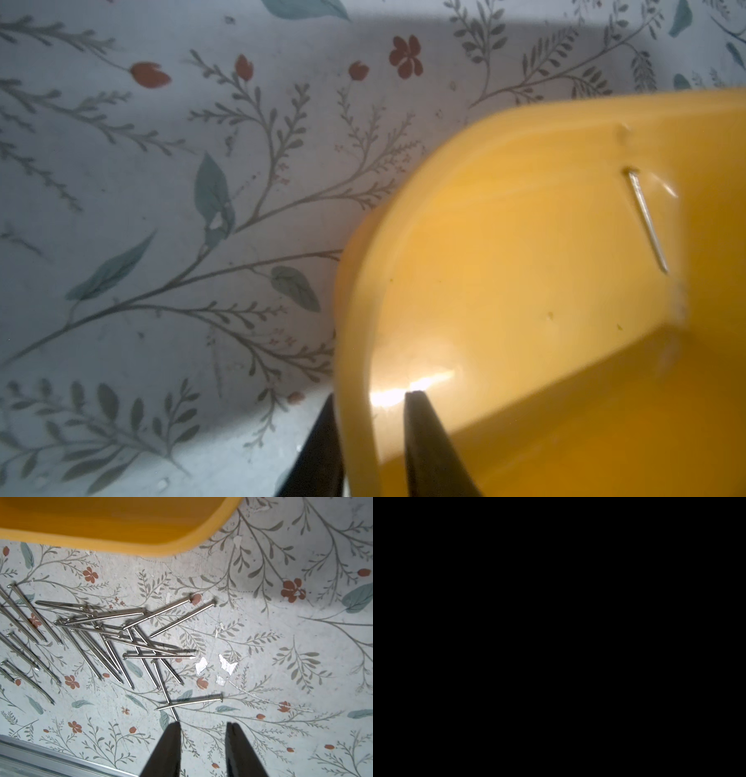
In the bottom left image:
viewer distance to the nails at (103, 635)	197 millimeters.
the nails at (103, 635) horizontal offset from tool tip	Left 104 millimeters.
